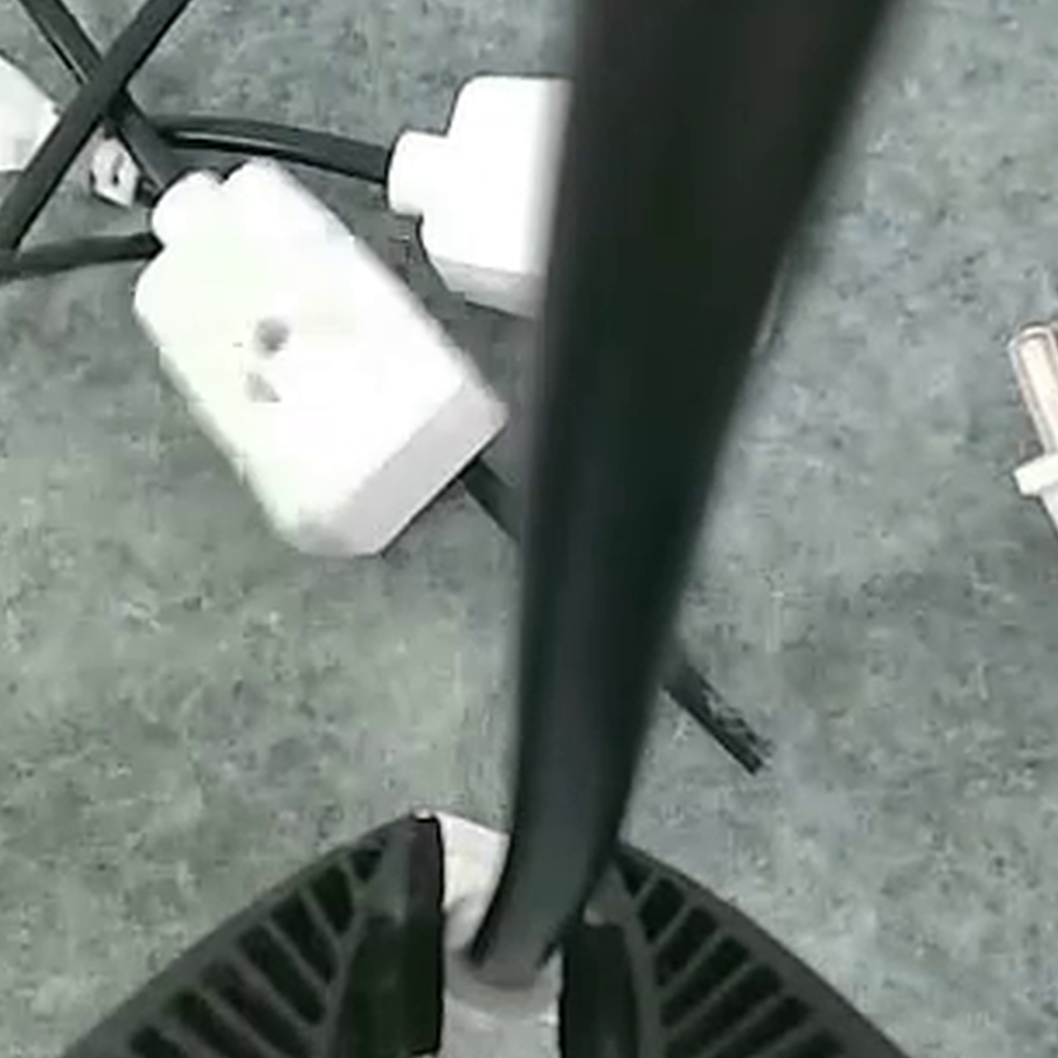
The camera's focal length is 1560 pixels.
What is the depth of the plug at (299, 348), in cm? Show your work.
True size ≈ 3.3 cm
Edges: (205, 426), (390, 274)
Size in pixels = sqrt((390 - 205)^2 + (426 - 274)^2) = 239 px
Depth = focal length * true size / size in pixels = 1560 * 3.3 / 239 = 21.5 cm
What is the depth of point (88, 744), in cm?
22.6
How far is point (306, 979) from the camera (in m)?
0.109
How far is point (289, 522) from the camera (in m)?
0.206
